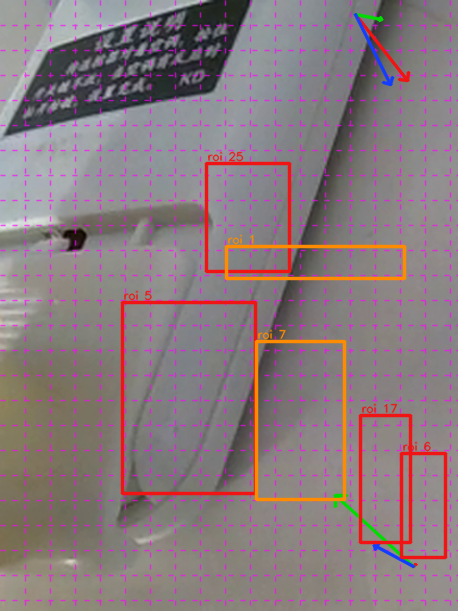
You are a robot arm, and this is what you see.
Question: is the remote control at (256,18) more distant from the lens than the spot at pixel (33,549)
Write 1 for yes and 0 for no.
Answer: 1

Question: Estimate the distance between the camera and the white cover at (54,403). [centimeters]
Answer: 8.4cm

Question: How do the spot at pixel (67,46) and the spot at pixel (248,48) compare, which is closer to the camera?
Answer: the spot at pixel (248,48)

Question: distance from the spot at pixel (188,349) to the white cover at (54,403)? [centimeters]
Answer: 1.4cm

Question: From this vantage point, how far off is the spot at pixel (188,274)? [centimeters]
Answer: 8.8cm

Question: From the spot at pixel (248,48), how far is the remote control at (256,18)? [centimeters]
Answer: 0.5cm

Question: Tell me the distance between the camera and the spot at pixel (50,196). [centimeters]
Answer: 10.6cm

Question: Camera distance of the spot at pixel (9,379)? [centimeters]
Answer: 9.0cm

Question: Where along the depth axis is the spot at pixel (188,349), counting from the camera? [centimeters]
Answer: 8.3cm

